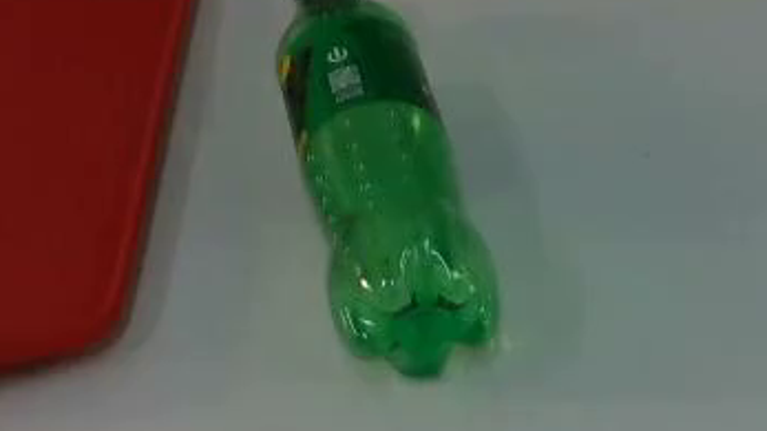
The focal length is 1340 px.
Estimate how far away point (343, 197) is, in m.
0.50
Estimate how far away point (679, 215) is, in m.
0.56
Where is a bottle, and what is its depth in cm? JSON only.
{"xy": [410, 268], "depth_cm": 47.6}
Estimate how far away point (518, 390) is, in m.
0.50
